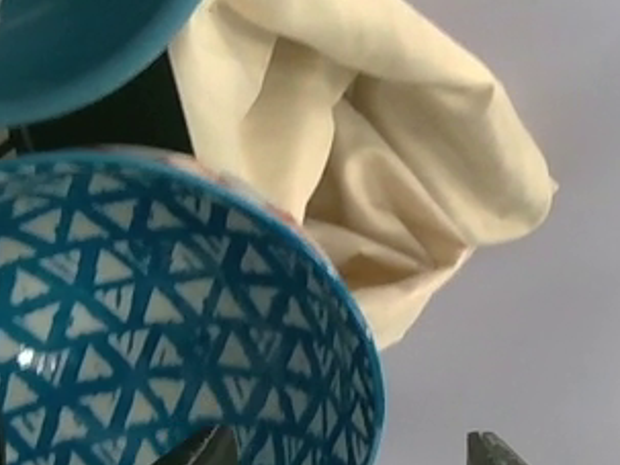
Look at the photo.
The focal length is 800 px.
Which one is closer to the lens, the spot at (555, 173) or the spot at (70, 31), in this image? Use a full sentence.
In the comparison between the spot at (555, 173) and the spot at (70, 31), the closer to the camera is the spot at (70, 31).
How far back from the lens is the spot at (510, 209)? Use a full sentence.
The estimated depth of the spot at (510, 209) from the camera is 418 mm.
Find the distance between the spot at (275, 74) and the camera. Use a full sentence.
The range from the camera to the spot at (275, 74) is 314 mm.
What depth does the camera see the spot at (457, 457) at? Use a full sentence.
In this image, the depth of the spot at (457, 457) is roughly 553 mm.
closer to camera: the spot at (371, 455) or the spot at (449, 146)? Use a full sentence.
Comparing how far the spot at (371, 455) and the spot at (449, 146) are from the camera, the nearer is the spot at (371, 455).
